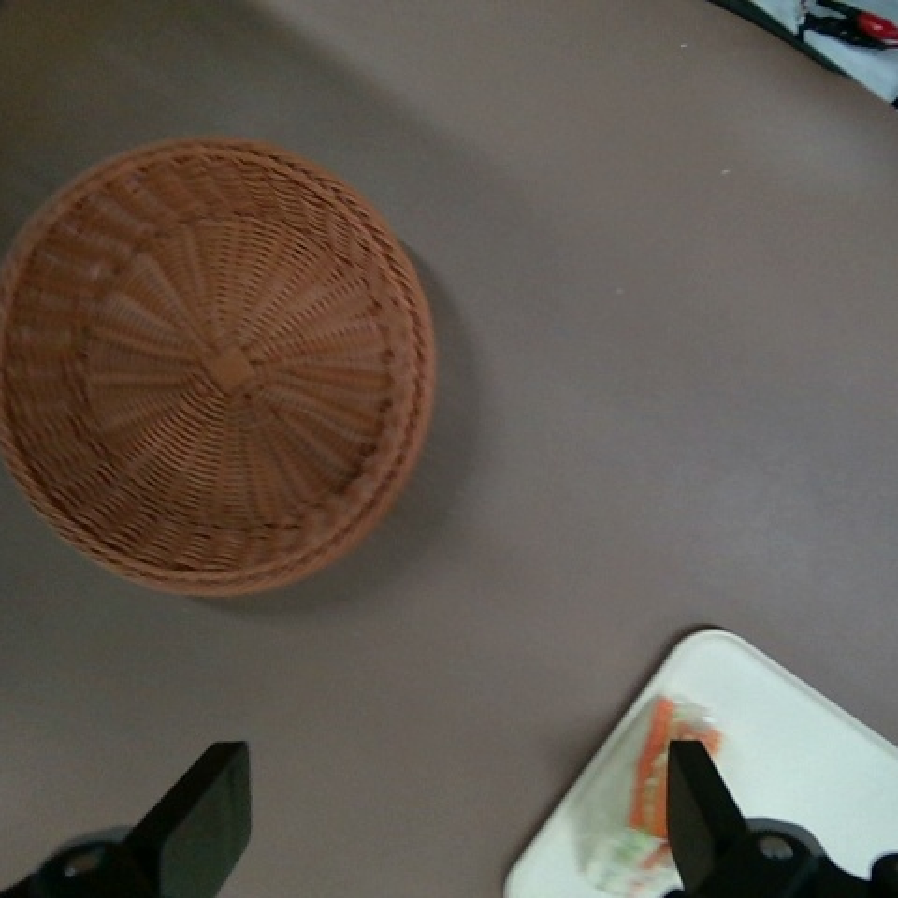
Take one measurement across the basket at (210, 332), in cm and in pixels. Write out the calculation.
Physical size ≈ 28.7 cm
Opposite edges: (208, 141), (208, 593)
Size in the image = 593 − 141 = 452 px
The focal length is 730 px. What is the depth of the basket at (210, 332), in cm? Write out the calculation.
Distance = focal length × physical size / size in the image = 730 × 28.7 / 452 = 46.4 cm
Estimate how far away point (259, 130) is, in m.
0.510
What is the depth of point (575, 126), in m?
0.512
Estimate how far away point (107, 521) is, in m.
0.478
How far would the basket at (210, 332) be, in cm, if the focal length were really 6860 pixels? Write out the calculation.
Distance = focal length × physical size / size in the image = 6860 × 28.7 / 452 = 435.6 cm
